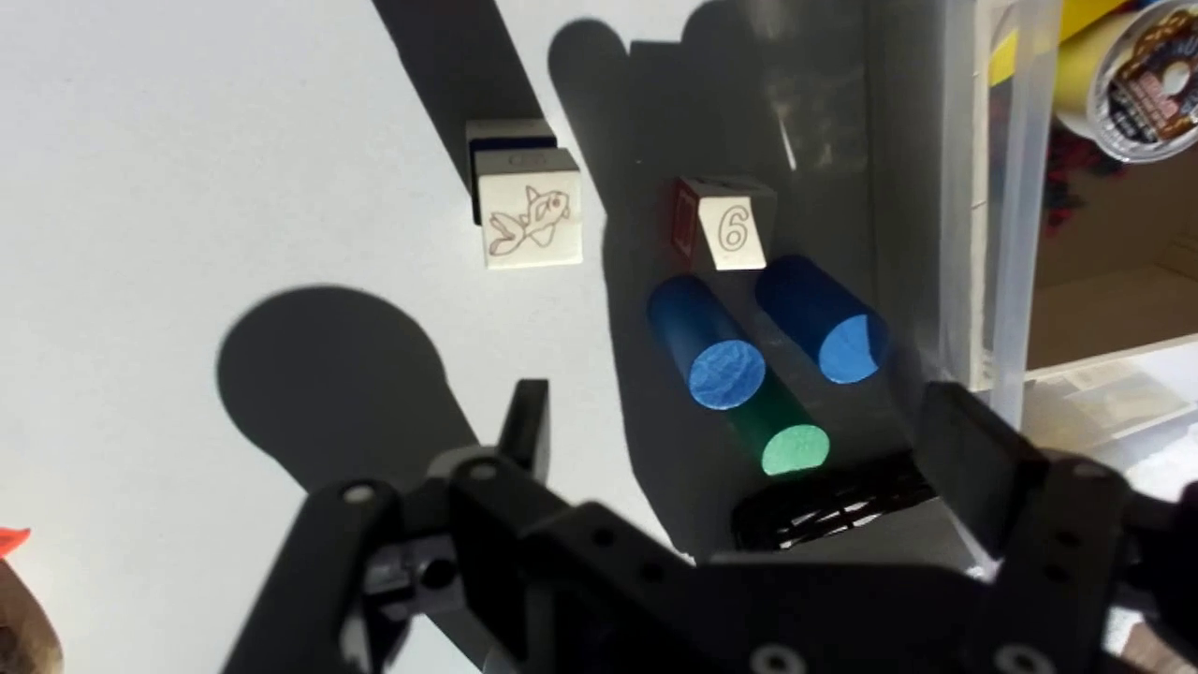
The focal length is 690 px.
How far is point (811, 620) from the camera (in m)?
0.083
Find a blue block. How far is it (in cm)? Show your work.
Pixel: (727, 374)
Opposite edges: (675, 365), (733, 319)
Span in pixels = √((733 − 675)² + (365 − 319)²) = 74 px
Real span ≈ 2.7 cm
Depth = focal length × real span / span in pixels = 690 × 2.7 / 74 = 25.2 cm
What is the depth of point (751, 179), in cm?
26.9
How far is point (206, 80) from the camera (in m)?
0.224
